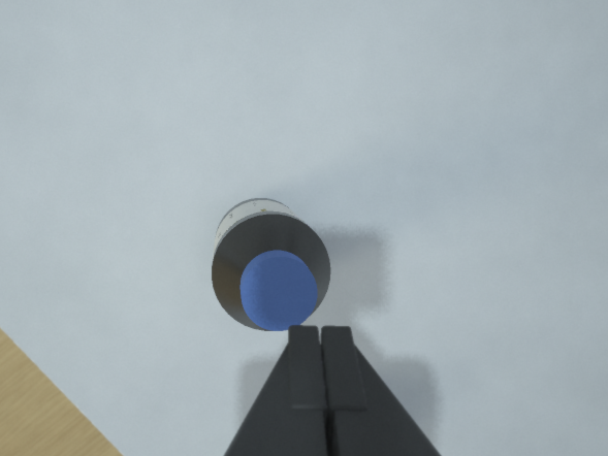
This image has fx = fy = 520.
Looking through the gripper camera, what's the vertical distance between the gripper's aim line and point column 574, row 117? Up 0.025 meters.
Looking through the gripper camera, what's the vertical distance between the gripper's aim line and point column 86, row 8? Up 0.088 meters.
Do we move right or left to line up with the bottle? Left.
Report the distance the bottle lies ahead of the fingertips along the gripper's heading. 0.064 meters.
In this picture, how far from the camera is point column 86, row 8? 0.288 meters.
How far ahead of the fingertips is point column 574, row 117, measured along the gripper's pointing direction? 0.211 meters.
